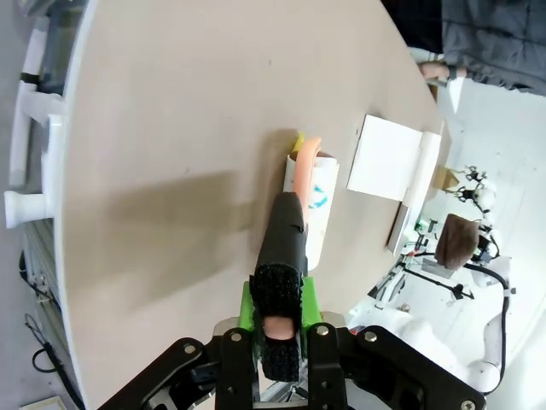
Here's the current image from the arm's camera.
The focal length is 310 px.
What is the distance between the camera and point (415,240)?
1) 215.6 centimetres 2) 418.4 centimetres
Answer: 1) 215.6 centimetres
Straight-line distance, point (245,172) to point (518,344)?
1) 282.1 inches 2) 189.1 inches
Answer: 2) 189.1 inches
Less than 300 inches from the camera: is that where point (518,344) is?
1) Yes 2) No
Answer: 1) Yes
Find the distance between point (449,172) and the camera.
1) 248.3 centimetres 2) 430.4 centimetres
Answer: 1) 248.3 centimetres
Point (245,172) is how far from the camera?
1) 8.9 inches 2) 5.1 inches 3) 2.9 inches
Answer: 1) 8.9 inches
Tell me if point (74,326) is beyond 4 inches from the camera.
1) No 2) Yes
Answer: 2) Yes
